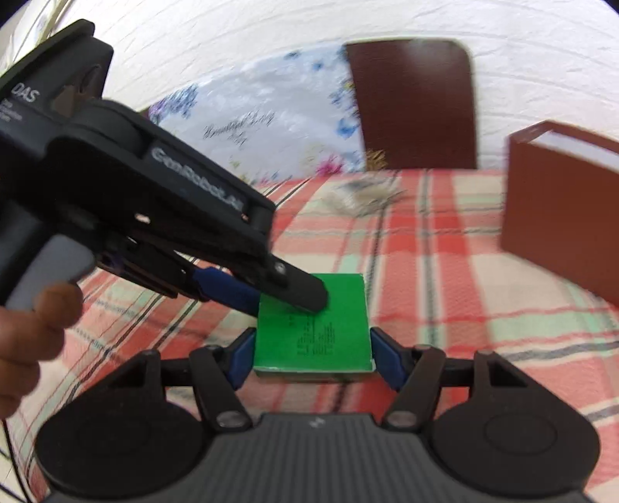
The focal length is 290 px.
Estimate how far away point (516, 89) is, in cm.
33.9
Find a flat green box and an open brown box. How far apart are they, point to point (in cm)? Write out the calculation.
Flat green box: pixel (341, 305), depth: about 13.6 cm
Open brown box: pixel (560, 208), depth: about 15.8 cm
Difference in the image plane: about 18.6 cm
Depth difference = 15.8 - 13.6 = 2.2 cm
Distance = sqrt(difference in the image plane^2 + depth difference^2) = sqrt(18.6^2 + 2.2^2) = 18.7 cm
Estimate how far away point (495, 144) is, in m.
0.409
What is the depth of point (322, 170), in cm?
51.3
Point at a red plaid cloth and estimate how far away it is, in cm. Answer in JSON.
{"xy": [445, 271], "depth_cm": 22.0}
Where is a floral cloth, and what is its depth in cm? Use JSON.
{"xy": [247, 115], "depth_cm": 48.8}
